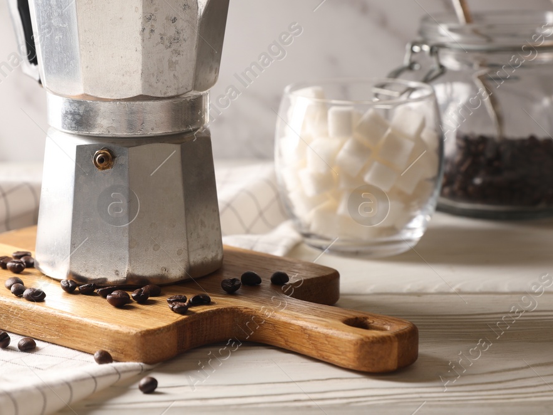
the glass cup width (real): 0.093 meters
nearer item, the glass jar near (517, 111) vs the wooden cutting board: the wooden cutting board
more distant: the glass cup or the cutting board handle: the glass cup
